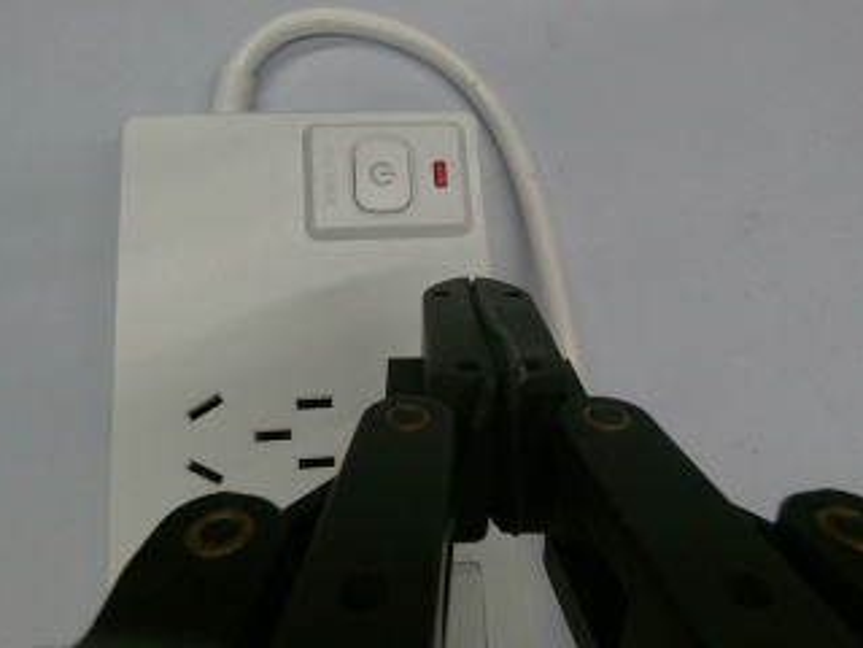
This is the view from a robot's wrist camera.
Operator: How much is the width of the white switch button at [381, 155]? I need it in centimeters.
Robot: Approx. 1.3 cm.
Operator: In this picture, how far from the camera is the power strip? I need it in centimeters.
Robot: Approx. 13.6 cm.
